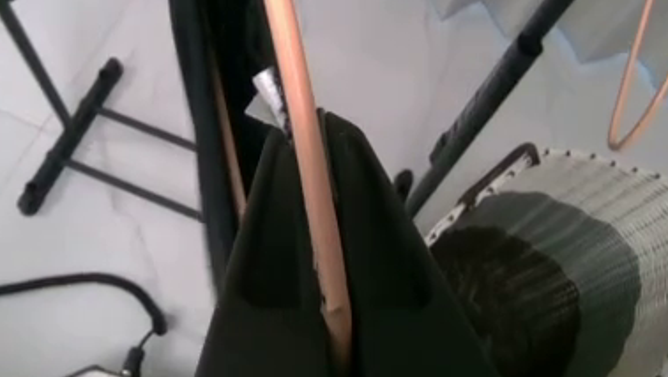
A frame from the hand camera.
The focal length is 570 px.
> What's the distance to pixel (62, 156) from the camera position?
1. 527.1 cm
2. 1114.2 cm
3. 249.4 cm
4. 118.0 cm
4
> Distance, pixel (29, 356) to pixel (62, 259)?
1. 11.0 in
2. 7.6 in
2
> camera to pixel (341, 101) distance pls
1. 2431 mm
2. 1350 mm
2
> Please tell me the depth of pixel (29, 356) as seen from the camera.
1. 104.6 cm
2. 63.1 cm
1
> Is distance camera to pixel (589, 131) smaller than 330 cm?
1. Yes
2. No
1
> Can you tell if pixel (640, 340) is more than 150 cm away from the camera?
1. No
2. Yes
1
